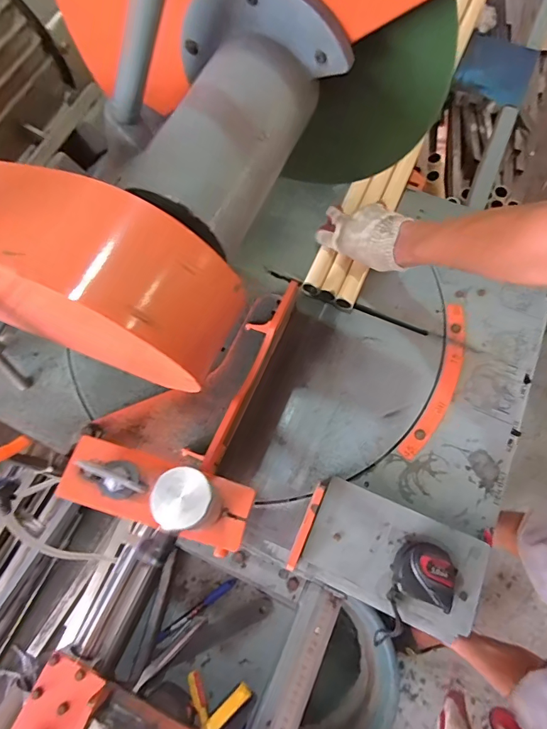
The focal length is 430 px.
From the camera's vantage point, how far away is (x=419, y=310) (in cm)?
65.0

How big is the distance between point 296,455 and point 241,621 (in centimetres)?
25.0

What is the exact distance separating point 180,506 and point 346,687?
1054mm

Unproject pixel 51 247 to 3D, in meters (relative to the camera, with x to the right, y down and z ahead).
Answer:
(-0.107, -0.056, 0.206)

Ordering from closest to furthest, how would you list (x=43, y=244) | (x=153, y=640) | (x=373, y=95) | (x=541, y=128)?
(x=43, y=244) → (x=373, y=95) → (x=153, y=640) → (x=541, y=128)

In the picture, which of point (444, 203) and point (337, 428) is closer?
point (337, 428)

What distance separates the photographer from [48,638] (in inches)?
41.48

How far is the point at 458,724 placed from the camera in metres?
0.378

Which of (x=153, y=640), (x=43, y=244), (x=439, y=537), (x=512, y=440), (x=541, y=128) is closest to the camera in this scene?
(x=43, y=244)

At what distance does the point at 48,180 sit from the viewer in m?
0.224

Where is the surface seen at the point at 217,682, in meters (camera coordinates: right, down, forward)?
(-0.076, 0.428, 0.579)

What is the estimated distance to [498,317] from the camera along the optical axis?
25.46 inches

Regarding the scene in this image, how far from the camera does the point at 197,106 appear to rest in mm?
275

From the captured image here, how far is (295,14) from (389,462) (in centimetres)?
48.5

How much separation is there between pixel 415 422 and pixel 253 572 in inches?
11.84

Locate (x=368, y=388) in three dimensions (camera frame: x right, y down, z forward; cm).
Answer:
(13.7, 3.5, 61.6)

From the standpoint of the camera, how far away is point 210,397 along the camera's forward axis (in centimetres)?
60.4

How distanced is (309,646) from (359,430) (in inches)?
11.16

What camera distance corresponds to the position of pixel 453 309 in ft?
2.119

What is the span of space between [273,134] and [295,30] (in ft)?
0.228

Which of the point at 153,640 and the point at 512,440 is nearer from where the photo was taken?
the point at 153,640

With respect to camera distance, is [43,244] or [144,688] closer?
[43,244]

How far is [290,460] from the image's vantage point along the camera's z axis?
1.891ft
